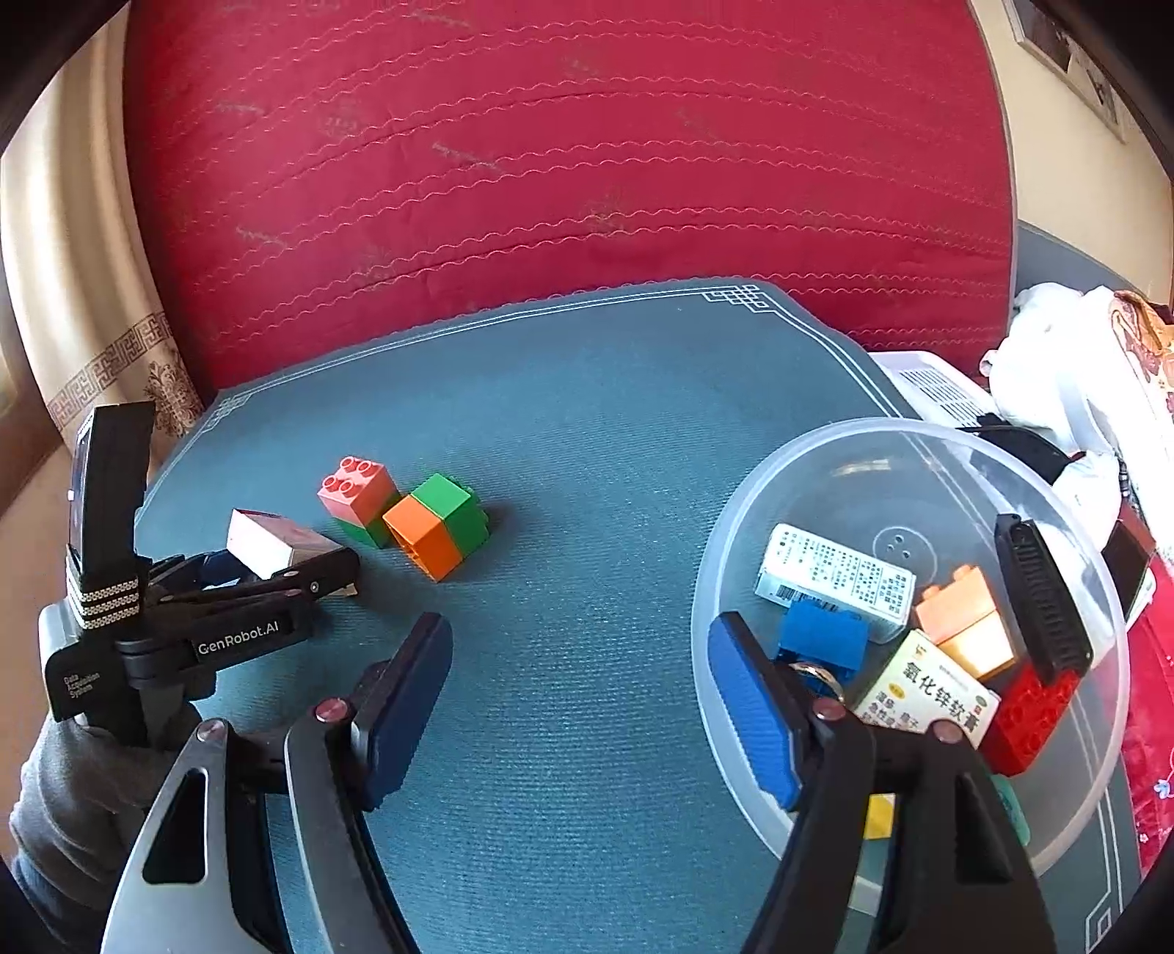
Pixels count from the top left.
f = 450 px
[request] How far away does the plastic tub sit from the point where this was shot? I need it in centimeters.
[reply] 19.2 cm
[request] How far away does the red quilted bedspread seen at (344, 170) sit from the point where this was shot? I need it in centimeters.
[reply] 41.3 cm
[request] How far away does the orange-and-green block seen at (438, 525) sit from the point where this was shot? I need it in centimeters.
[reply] 20.5 cm
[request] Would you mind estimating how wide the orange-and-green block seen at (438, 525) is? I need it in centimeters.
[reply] 4.3 cm
